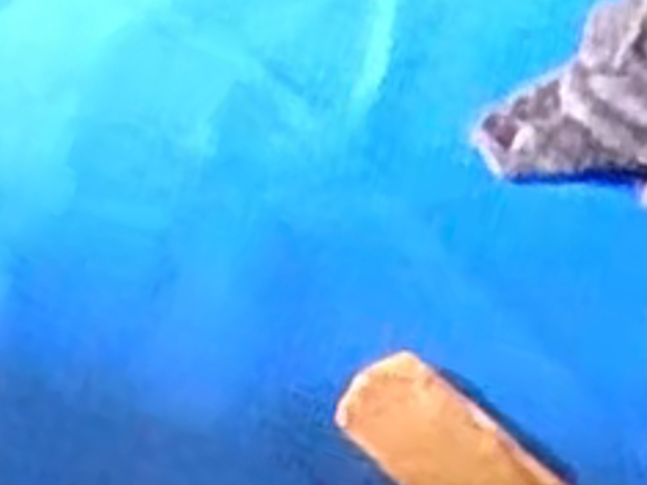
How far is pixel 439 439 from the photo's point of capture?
0.365 m

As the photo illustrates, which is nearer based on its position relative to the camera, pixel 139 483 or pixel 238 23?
pixel 139 483

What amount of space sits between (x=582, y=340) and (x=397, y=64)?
0.297 ft

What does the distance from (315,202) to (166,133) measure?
0.045 meters

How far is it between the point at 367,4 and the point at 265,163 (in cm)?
5.1

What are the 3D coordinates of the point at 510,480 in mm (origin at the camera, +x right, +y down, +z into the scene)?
(36, 46, 358)

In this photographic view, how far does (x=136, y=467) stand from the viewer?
37.3cm

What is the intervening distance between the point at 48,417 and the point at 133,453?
0.85 inches

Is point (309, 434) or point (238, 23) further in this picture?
point (238, 23)

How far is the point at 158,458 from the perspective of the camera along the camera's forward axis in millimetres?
374

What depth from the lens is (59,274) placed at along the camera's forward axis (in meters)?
0.417

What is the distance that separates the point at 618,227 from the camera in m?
0.401

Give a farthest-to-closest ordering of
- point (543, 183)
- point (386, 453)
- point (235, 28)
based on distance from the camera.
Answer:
point (235, 28) > point (543, 183) > point (386, 453)

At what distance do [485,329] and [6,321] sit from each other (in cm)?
10.5

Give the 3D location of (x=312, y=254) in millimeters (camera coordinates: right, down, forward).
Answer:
(-2, 3, 410)

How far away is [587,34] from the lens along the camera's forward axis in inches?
16.78

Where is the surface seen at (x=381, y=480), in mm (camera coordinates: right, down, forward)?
(11, 47, 362)

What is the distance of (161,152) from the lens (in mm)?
438

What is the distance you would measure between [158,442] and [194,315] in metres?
0.035

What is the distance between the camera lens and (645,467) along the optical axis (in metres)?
0.359

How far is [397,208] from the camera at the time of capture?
41.5 cm

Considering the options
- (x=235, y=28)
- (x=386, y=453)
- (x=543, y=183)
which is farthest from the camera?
(x=235, y=28)

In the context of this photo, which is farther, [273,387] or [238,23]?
[238,23]
